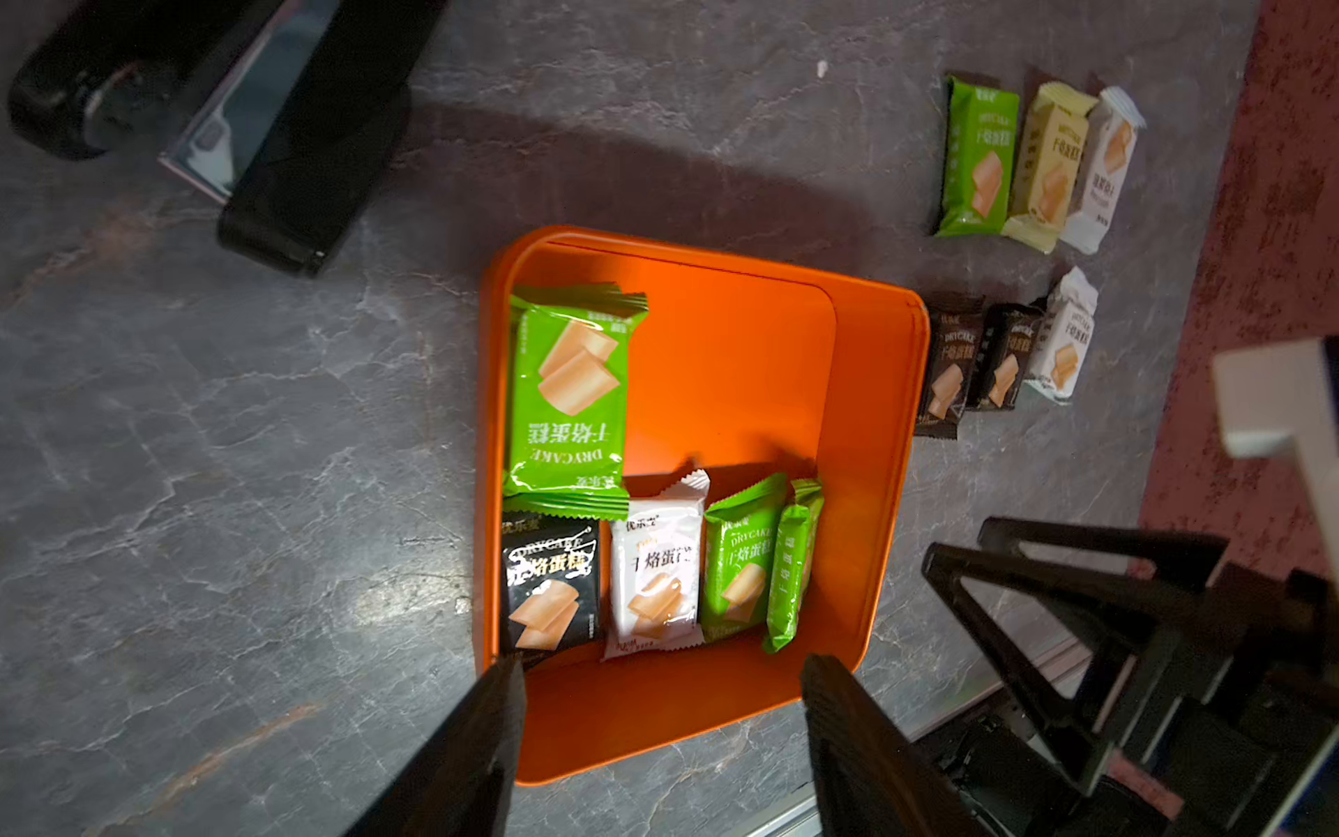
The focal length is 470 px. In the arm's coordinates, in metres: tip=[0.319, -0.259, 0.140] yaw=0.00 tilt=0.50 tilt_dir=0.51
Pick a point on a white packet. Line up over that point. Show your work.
White packet: pixel (657, 538)
Going straight down, the gripper lands at: (555, 500)
Gap right in the image ≈ 0.050 m
Gap up in the image ≈ -0.033 m
Image right, in the arm's axes = (cos(yaw), sin(yaw)) = (cos(0.00), sin(0.00)) = (1.000, 0.000)
Image up, in the arm's axes = (-sin(yaw), cos(yaw)) = (0.000, 1.000)
Move = gap right × image right + gap up × image up = 0.050 × (1.000, 0.000) + (-0.033) × (0.000, 1.000) = (0.050, -0.033) m
New position = tip + move = (0.319, -0.259) + (0.050, -0.033) = (0.369, -0.292) m
Length of the move = √(0.050² + (-0.033)²) = 0.060 m
Lined up before moving (within 0.02 m)? 0.060 ≥ 0.02, so no
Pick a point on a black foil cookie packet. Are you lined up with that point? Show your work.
Black foil cookie packet: pixel (551, 547)
Going straight down, the gripper lands at: (555, 500)
Gap right in the image ≈ 0.000 m
Gap up in the image ≈ -0.025 m
Image right, in the arm's axes = (cos(yaw), sin(yaw)) = (cos(0.00), sin(0.00)) = (1.000, 0.000)
Image up, in the arm's axes = (-sin(yaw), cos(yaw)) = (0.000, 1.000)
Move = gap right × image right + gap up × image up = 0.000 × (1.000, 0.000) + (-0.025) × (0.000, 1.000) = (0.000, -0.025) m
New position = tip + move = (0.319, -0.259) + (0.000, -0.025) = (0.319, -0.284) m
Length of the move = √(0.000² + (-0.025)²) = 0.025 m
Lined up (within 0.02 m)? 0.025 ≥ 0.02, so no
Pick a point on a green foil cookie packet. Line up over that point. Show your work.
Green foil cookie packet: pixel (574, 326)
Going straight down, the gripper lands at: (555, 500)
Gap right in the image ≈ 0.010 m
Gap up in the image ≈ 0.061 m
Image right, in the arm's axes = (cos(yaw), sin(yaw)) = (cos(0.00), sin(0.00)) = (1.000, 0.000)
Image up, in the arm's axes = (-sin(yaw), cos(yaw)) = (0.000, 1.000)
Move = gap right × image right + gap up × image up = 0.010 × (1.000, 0.000) + 0.061 × (0.000, 1.000) = (0.010, 0.061) m
New position = tip + move = (0.319, -0.259) + (0.010, 0.061) = (0.329, -0.198) m
Length of the move = √(0.010² + 0.061²) = 0.062 m
Lined up before moving (within 0.02 m)? 0.062 ≥ 0.02, so no
